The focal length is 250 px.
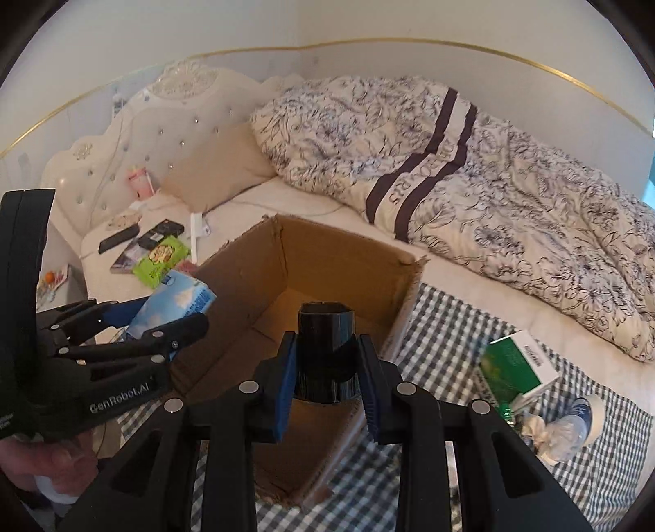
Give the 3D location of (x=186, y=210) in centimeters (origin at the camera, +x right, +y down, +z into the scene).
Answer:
(-44.7, -20.5, 69.7)

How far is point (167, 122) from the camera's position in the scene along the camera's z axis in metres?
0.79

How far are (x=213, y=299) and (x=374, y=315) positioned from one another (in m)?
0.25

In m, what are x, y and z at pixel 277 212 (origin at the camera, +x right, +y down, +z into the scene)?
(-0.136, -0.171, 0.665)

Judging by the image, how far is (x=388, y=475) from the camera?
0.22 m

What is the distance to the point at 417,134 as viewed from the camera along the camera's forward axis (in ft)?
2.14

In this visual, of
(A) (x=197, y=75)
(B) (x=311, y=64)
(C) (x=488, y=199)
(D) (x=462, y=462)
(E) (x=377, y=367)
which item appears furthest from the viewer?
(B) (x=311, y=64)

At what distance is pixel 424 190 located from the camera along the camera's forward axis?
21.98 inches

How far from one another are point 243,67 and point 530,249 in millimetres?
1509

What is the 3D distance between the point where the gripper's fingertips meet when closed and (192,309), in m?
0.10

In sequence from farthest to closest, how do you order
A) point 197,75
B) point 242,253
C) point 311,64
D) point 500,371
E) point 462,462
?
point 311,64
point 197,75
point 242,253
point 500,371
point 462,462

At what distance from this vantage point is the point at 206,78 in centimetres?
84.0

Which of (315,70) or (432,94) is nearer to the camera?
(432,94)

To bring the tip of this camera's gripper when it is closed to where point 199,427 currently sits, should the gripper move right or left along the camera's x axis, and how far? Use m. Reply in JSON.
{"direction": "left", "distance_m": 0.042}

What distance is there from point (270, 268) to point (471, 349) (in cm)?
34.1

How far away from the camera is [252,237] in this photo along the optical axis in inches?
13.05

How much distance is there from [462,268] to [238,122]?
46.87 inches

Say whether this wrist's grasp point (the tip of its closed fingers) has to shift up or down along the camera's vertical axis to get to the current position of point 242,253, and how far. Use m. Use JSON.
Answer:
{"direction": "up", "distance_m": 0.065}

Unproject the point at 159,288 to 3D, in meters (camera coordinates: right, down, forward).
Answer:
(-0.130, 0.011, 0.164)

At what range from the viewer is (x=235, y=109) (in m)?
1.01

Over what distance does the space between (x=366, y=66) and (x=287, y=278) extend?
1312 mm

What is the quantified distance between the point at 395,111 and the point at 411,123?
0.07 meters

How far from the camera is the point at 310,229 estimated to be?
33.5 cm

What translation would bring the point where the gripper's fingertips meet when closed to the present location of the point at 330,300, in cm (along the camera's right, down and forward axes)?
(0.3, 0.4, 27.4)

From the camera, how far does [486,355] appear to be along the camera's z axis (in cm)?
27.2

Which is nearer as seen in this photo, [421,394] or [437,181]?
[421,394]
